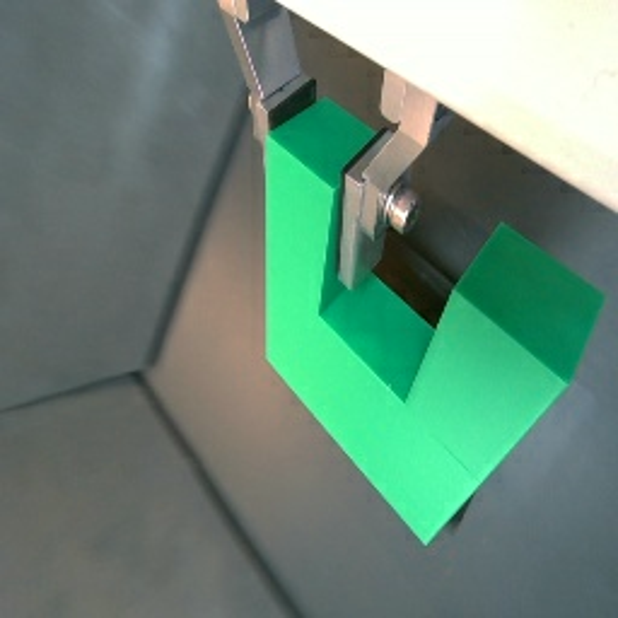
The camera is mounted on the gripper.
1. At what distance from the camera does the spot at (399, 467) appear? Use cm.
15.4cm
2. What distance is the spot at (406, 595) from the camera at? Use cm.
26.3cm
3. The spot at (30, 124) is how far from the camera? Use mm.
294mm
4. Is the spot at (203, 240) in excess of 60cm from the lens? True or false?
false
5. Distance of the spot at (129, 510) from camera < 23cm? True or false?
false
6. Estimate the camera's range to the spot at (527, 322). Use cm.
9.5cm
